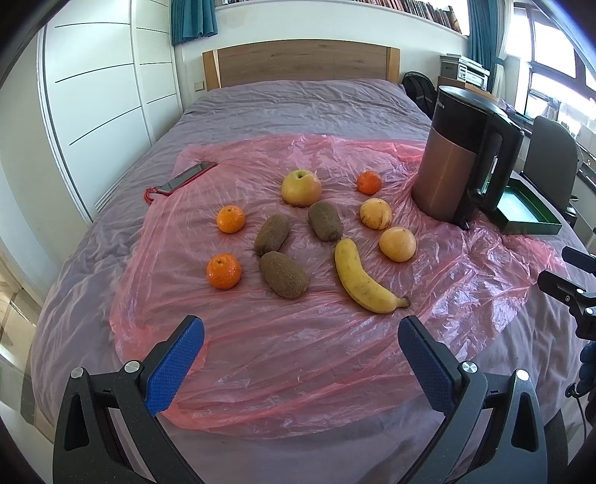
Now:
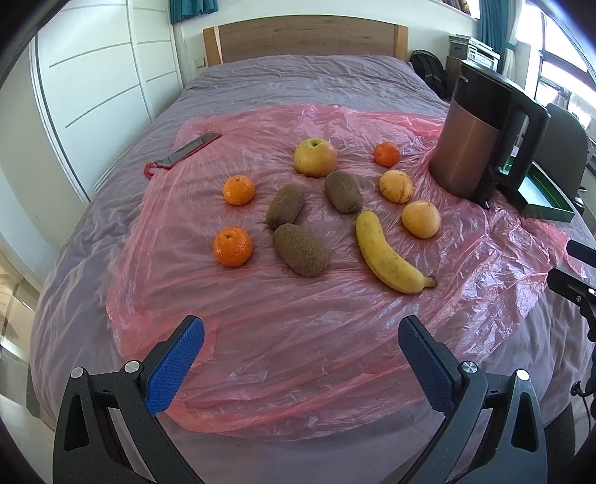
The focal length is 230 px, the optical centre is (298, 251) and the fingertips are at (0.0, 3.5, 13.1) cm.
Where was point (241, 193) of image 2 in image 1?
[232, 222]
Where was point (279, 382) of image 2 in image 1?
[260, 388]
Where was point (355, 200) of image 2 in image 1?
[335, 229]
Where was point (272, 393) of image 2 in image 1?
[254, 397]
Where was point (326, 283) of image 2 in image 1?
[305, 304]
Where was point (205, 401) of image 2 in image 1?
[195, 402]
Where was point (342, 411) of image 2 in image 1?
[315, 416]
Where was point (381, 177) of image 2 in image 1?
[362, 206]
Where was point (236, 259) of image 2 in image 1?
[226, 282]
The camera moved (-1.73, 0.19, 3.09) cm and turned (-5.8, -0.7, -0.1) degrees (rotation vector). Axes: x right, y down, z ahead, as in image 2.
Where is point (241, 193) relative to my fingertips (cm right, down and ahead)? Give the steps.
Same point in image 1: (232, 222)
Lens distortion: small
With the camera's turn undone = (232, 222) rotated by (5.8, 0.7, 0.1) degrees = (234, 198)
Disparity in x = 234 − 241 = -7 px, too small to triangulate
Estimated depth ≈ 30.3 cm
Right of the camera ≈ -7.9 cm
Down from the camera ≈ -8.0 cm
Offset = (right, down, depth) − fingertips = (-7.9, -8.0, 30.3) − (0.0, 3.5, 13.1) = (-7.9, -11.5, 17.2) cm
Would closing now pinch that exact spot? no
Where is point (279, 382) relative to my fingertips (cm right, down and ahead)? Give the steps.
Same point in image 1: (260, 388)
Lens distortion: too large to triangulate
Estimated depth ≈ 15.8 cm
Right of the camera ≈ -1.5 cm
Down from the camera ≈ 10.2 cm
Offset = (right, down, depth) − fingertips = (-1.5, 10.2, 15.8) − (0.0, 3.5, 13.1) = (-1.5, 6.7, 2.7) cm
Would closing now pinch that exact spot? no
